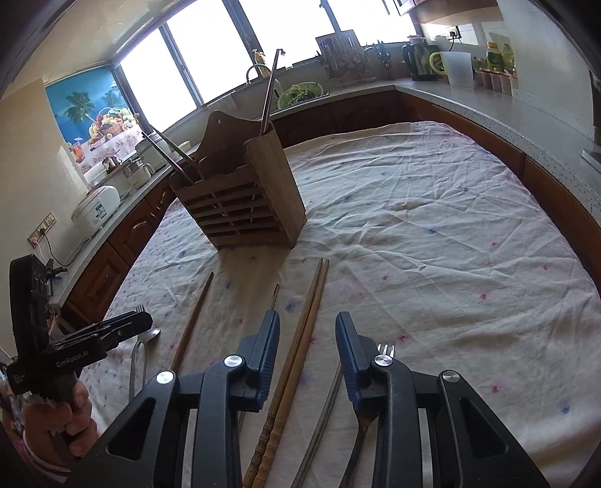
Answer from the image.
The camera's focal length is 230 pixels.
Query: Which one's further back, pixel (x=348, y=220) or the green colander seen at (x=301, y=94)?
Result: The green colander seen at (x=301, y=94)
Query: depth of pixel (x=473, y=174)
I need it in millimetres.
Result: 256 mm
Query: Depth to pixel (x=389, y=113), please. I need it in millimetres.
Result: 958 mm
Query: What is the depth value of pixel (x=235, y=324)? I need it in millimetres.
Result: 226 mm
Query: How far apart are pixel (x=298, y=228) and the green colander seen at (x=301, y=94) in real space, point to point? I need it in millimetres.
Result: 1270 mm
